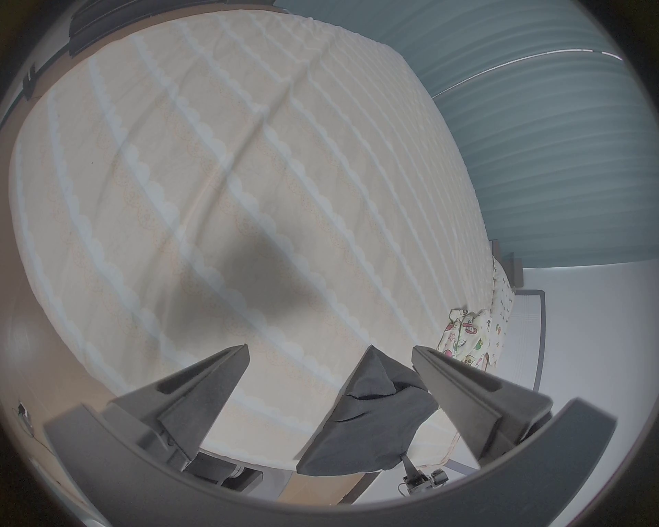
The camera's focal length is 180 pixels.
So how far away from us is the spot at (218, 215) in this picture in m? 0.149 m.
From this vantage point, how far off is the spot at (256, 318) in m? 0.165 m.
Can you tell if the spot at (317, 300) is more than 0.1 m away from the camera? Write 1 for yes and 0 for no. 1
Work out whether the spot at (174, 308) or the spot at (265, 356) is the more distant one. The spot at (265, 356).
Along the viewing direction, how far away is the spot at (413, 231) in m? 0.338 m.
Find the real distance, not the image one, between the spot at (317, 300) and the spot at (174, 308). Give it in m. 0.147 m.
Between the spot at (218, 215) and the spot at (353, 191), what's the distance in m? 0.180 m.
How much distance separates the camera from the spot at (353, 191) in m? 0.247 m.
